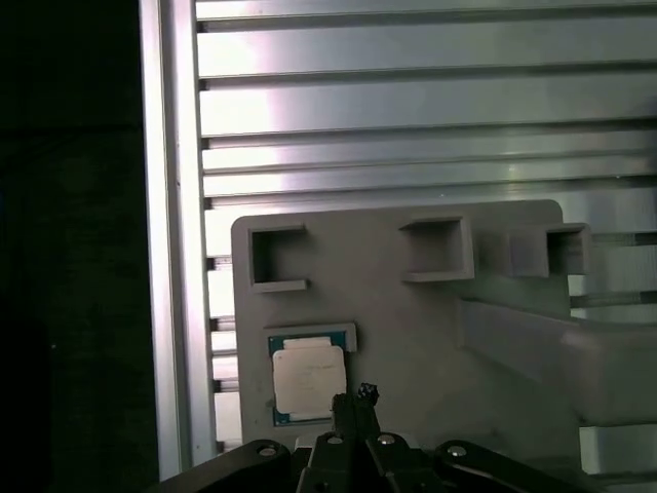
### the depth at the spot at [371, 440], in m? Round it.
I'd estimate 0.12 metres.

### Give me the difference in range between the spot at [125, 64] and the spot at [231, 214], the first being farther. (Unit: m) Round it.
Estimated 0.83 metres.

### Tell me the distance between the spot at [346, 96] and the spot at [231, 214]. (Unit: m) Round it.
roughly 0.11 metres

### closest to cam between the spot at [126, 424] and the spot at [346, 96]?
Looks like the spot at [346, 96].

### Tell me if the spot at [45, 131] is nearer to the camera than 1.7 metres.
yes

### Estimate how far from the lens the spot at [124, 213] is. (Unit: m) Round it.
Around 1.09 metres.

